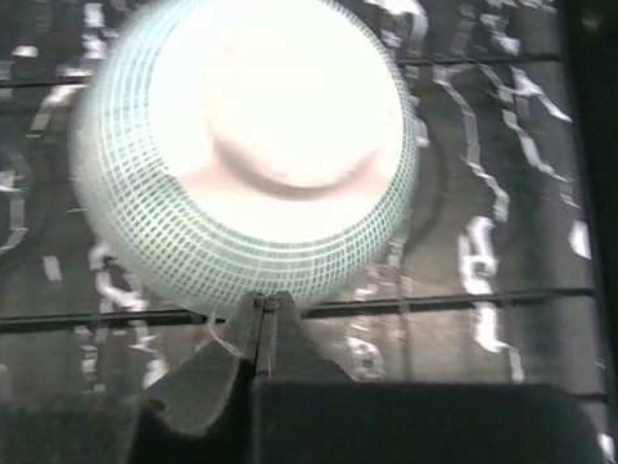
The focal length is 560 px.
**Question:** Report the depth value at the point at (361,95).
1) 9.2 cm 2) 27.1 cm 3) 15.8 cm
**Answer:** 3) 15.8 cm

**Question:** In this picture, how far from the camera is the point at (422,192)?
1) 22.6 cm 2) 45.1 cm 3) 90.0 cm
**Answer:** 1) 22.6 cm

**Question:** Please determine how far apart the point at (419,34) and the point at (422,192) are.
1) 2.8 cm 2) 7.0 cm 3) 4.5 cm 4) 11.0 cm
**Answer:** 2) 7.0 cm

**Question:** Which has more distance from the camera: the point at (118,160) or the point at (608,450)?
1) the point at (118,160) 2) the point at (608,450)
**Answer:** 2) the point at (608,450)

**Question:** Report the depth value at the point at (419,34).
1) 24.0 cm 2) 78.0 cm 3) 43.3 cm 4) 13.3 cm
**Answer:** 1) 24.0 cm

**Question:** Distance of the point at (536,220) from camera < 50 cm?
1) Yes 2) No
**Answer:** 1) Yes

